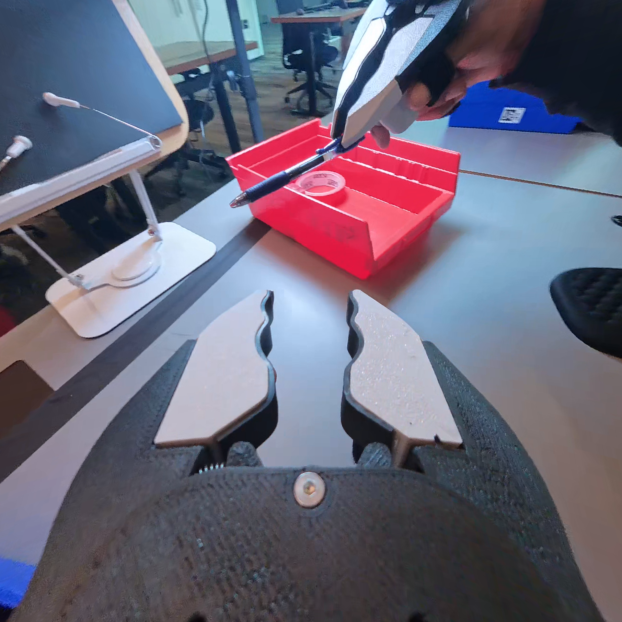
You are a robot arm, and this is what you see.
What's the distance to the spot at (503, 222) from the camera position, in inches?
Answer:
Roughly 16.7 inches
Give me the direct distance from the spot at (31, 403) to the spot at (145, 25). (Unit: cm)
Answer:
Roughly 538.3 centimeters
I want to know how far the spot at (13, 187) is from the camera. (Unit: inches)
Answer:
Roughly 9.8 inches
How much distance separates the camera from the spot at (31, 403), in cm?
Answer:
Roughly 29.3 centimeters
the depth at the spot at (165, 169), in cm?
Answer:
Roughly 231.5 centimeters
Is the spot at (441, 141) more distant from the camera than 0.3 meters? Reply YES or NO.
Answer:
YES
